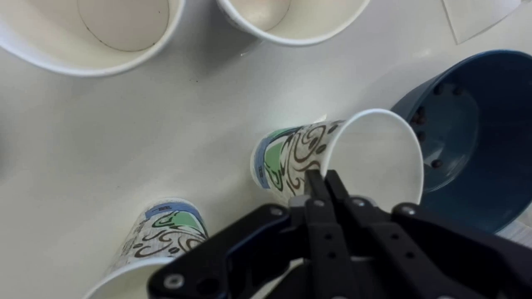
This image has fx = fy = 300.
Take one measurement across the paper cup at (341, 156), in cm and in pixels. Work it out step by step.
True size: about 13.5 cm
Edges: (253, 150), (422, 163)
Size in the image = sqrt((422 - 253)^2 + (163 - 150)^2) = 169 px
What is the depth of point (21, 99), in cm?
22.6
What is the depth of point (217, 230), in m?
0.30
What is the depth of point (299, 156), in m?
0.19
